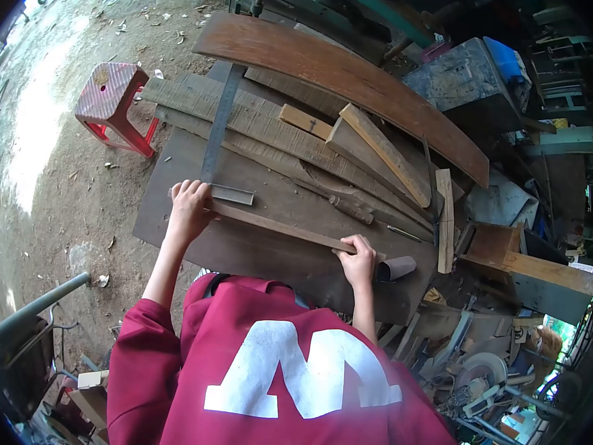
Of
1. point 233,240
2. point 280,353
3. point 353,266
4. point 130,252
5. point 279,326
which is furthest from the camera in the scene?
point 130,252

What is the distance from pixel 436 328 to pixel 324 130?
3.809 feet

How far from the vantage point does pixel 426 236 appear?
1.990 ft

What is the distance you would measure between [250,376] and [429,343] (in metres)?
1.22

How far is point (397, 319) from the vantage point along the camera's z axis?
611 millimetres

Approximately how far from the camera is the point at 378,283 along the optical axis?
57.9 centimetres

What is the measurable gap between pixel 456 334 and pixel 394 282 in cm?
88.7

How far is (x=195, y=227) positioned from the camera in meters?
0.35

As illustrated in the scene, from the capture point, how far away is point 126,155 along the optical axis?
1021mm

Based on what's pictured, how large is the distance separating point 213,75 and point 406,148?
0.53 metres

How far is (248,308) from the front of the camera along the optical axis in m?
0.25

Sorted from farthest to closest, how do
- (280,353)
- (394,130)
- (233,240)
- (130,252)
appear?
(130,252)
(394,130)
(233,240)
(280,353)

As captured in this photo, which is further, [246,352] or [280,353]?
[280,353]

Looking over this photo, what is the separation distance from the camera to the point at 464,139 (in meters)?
0.56

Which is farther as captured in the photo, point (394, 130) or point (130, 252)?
point (130, 252)

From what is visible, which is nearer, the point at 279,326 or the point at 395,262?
the point at 279,326

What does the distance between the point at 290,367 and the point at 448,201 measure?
60.6cm

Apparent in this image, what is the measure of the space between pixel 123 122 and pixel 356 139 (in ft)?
2.99

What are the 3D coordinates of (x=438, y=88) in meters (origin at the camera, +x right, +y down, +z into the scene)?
(0.835, -0.788, 0.976)

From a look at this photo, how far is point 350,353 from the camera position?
22.0 centimetres

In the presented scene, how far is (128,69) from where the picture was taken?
1.864 feet

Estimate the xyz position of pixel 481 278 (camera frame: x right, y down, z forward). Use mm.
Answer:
(2092, 635, 1890)

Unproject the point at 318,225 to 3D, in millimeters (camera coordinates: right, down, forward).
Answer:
(51, 7, 523)
